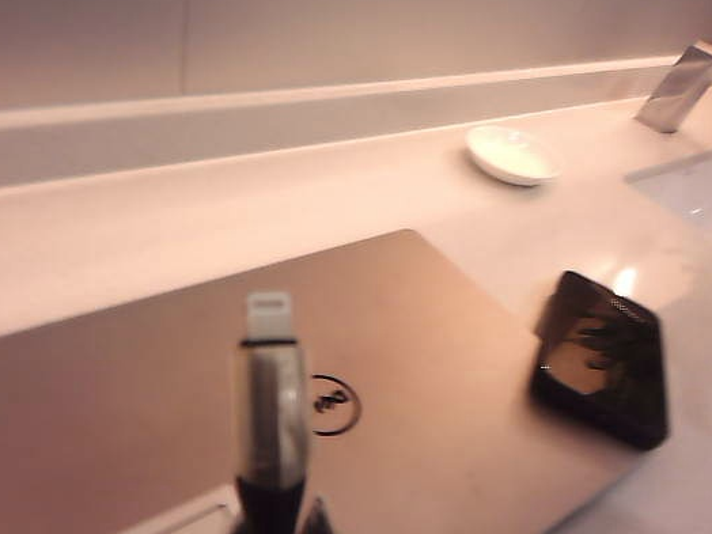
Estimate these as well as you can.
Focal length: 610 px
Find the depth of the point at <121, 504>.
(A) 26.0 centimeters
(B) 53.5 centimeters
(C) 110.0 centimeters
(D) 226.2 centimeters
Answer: A
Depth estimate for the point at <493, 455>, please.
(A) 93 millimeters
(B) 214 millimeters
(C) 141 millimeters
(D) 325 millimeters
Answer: D
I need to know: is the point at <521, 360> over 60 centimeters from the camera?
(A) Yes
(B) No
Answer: B
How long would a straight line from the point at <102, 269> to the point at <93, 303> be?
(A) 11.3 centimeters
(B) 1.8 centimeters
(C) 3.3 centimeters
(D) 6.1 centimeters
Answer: C
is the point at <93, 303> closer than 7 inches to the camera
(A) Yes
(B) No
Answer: B
